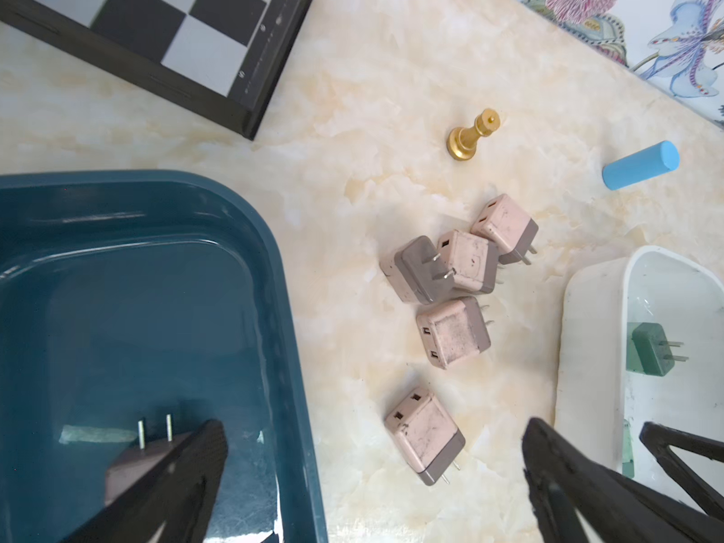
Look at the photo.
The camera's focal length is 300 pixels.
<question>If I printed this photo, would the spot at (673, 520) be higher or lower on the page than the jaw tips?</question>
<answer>lower</answer>
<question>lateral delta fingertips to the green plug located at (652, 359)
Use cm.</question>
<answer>right: 24</answer>
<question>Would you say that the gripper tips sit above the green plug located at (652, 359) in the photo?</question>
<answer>no</answer>
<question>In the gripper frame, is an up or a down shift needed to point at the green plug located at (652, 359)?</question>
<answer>down</answer>
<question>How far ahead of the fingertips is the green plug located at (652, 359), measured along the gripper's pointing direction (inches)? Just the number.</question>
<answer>6</answer>
